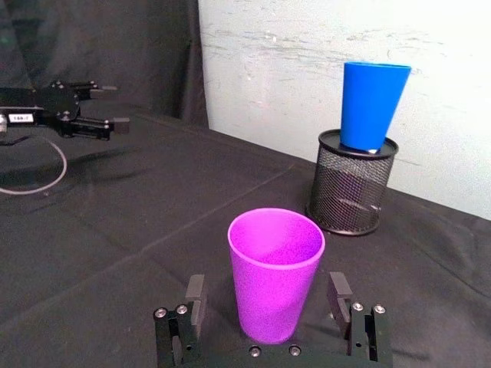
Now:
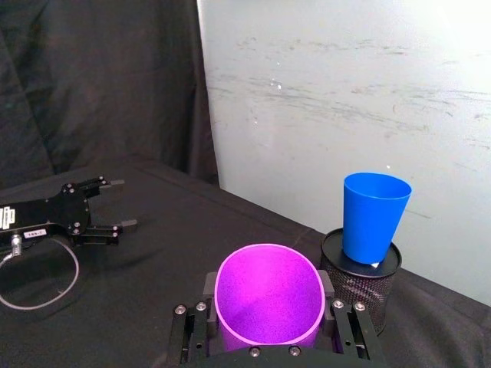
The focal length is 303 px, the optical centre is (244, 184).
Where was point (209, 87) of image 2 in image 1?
[204, 44]
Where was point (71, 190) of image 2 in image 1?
[60, 86]
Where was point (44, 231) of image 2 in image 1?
[30, 118]
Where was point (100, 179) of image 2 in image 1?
[91, 83]
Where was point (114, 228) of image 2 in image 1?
[106, 121]
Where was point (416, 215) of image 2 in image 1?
[407, 163]
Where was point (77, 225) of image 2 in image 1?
[66, 112]
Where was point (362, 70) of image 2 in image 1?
[359, 15]
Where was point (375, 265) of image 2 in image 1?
[373, 152]
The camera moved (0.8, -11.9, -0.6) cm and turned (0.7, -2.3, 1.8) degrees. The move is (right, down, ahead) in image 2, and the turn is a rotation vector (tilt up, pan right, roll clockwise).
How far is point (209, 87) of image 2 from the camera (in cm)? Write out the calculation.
Same point in image 1: (204, 44)
Lens distortion: small
Without the rotation = (204, 44) rotated by (-0.7, 2.3, -1.8) degrees = (212, 50)
Disparity in y = 50 - 87 = -37 px
Pixels from centre = 50 - 184 = -134 px
Depth = (focal length × move down - pixels from centre × move ahead) / disparity = (303 × (-11.9) - (-134) × (-0.6)) / (-37) = (-3605.7 - 80.4) / (-37) = -3686.1 / (-37) = 99.6 cm
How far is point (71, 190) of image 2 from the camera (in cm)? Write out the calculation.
Same point in image 1: (60, 86)
Lens distortion: small
Without the rotation = (60, 86) rotated by (-0.7, 2.3, -1.8) degrees = (74, 98)
Disparity in y = 98 - 190 = -92 px
Pixels from centre = 98 - 184 = -86 px
Depth = (focal length × move down - pixels from centre × move ahead) / disparity = (303 × (-11.9) - (-86) × (-0.6)) / (-92) = (-3605.7 - 51.6) / (-92) = -3657.3 / (-92) = 39.8 cm
